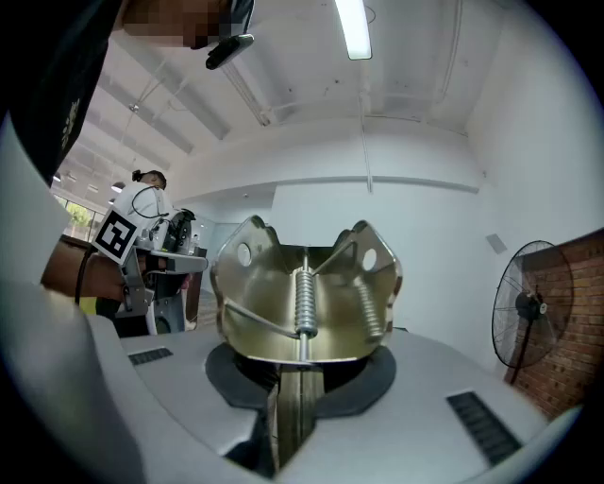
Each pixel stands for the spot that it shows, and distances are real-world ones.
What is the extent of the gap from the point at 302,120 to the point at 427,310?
9.016 feet

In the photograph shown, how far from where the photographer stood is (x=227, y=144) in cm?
232.5

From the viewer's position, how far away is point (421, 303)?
0.90 meters

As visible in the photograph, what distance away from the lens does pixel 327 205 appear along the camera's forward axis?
1.38m

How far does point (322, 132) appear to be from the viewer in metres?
1.59

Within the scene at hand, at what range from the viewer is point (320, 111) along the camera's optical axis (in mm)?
1600

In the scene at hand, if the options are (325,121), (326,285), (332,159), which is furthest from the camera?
(325,121)

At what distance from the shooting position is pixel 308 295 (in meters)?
0.10

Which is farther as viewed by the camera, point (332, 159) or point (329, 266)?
point (332, 159)

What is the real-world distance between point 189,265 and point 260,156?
2119 millimetres

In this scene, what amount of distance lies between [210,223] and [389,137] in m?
5.67

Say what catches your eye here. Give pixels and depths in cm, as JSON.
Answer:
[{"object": "coil spring", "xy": [305, 301], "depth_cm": 9.3}]

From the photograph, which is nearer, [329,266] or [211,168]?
[329,266]

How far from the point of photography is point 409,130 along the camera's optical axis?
1.21 metres

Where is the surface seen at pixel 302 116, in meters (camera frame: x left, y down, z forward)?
(0.016, -1.910, 1.771)

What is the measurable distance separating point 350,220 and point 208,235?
5209 mm

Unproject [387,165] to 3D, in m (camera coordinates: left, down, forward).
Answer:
(-0.843, -0.759, 1.213)

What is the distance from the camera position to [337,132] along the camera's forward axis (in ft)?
4.97
